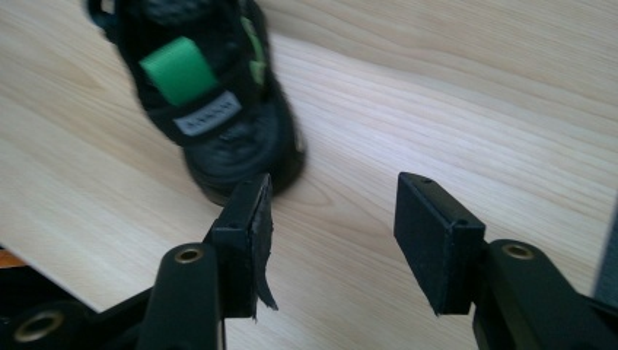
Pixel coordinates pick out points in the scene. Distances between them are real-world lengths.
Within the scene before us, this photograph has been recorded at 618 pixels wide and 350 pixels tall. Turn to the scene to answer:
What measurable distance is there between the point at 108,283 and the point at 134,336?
0.519 feet

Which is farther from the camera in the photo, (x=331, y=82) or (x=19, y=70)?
(x=19, y=70)

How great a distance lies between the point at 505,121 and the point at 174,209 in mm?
213

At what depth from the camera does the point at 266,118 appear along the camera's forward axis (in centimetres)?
17.5

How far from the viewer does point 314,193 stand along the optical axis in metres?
0.193

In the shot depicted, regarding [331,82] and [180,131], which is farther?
[331,82]

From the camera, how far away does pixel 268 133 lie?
0.173 meters

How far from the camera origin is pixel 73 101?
23.2 cm

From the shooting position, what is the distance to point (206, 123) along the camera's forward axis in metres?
0.131

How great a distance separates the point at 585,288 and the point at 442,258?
5.85 inches

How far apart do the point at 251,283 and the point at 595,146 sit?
21.7 centimetres

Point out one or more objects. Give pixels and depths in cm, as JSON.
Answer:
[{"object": "sandal", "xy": [212, 110], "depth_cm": 12.9}]

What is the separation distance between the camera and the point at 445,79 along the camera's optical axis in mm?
208

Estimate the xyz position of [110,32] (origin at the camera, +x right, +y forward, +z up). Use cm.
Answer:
(-9.4, 14.9, 6.7)

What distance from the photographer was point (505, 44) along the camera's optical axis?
0.211 meters

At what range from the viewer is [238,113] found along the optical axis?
13.7cm

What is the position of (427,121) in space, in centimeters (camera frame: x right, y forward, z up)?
(7.5, 20.0, 3.3)

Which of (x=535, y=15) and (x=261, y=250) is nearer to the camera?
(x=261, y=250)
